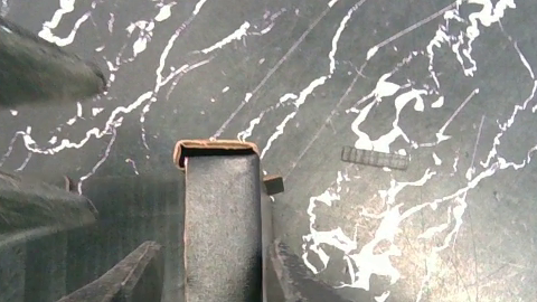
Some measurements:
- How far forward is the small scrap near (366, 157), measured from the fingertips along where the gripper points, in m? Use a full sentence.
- In the gripper's forward direction, the gap from the tips to the small scrap near (366, 157) measures 0.074 meters.
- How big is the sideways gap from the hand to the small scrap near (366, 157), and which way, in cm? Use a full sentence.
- The left/right gap between the gripper fingers and the small scrap near (366, 157) measures 6.8 centimeters right.
